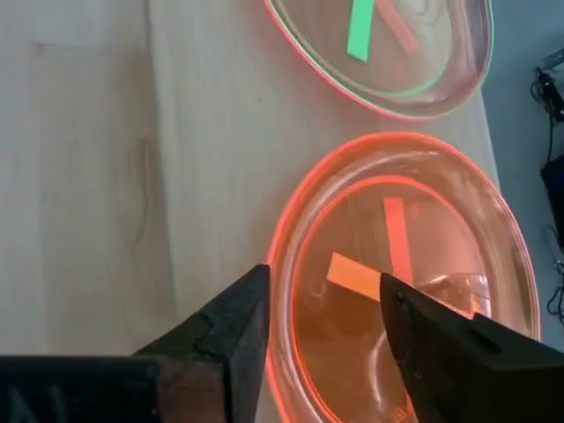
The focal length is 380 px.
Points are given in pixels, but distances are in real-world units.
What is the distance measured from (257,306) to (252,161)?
0.082 meters

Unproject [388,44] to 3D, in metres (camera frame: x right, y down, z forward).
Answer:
(0.054, -0.084, 0.189)

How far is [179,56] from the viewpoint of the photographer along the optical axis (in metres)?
0.146

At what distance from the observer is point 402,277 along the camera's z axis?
0.170 m

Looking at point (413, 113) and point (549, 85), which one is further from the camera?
point (549, 85)

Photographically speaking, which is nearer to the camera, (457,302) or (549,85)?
(457,302)

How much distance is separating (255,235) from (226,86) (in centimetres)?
6.1

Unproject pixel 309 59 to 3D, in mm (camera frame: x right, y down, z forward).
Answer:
(12, -64, 159)

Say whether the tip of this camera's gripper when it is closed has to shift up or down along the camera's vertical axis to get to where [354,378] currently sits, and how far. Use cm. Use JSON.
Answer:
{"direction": "down", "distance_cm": 4.9}

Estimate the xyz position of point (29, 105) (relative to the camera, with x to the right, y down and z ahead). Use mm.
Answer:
(-166, -70, 246)

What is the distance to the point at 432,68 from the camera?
0.647 ft

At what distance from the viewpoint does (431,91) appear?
0.633 ft

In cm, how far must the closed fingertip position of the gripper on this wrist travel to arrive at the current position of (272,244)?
3.8

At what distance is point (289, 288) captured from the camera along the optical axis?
14.1 cm

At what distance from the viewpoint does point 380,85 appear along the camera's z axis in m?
0.179

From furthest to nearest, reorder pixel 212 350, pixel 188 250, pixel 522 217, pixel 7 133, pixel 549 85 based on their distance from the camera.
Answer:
pixel 549 85 > pixel 522 217 > pixel 7 133 > pixel 188 250 > pixel 212 350

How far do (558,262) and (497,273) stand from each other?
2.296 metres

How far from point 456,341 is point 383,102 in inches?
5.29

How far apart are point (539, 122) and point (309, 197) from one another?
8.165 ft

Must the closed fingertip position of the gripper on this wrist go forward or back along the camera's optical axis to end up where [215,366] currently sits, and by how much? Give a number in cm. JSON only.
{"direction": "back", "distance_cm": 5.3}

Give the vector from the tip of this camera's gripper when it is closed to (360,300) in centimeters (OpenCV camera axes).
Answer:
(2.2, 1.9, 4.9)

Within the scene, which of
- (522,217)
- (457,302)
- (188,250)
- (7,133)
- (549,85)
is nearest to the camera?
(188,250)

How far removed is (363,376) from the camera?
155mm

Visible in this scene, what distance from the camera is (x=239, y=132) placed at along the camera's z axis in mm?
151

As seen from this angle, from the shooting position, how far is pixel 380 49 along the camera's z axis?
18.6cm

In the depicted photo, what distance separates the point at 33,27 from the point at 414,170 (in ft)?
0.871

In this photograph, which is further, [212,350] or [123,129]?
[123,129]
